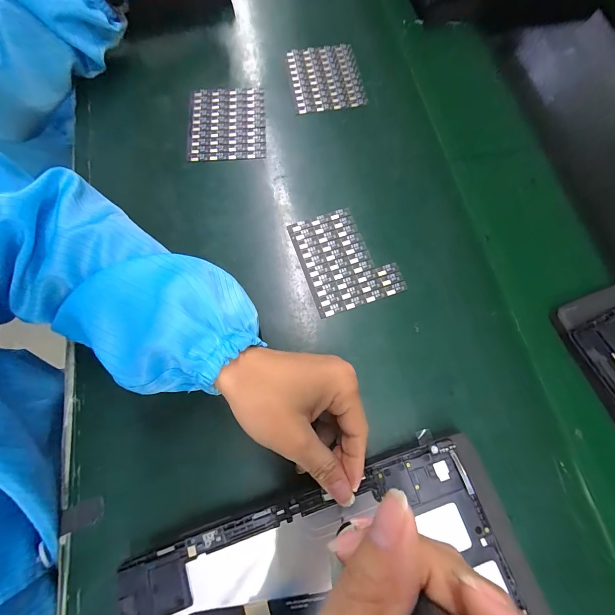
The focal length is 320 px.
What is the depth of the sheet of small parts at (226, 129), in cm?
35.6
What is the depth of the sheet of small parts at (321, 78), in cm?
37.8
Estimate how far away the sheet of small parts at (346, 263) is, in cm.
30.0
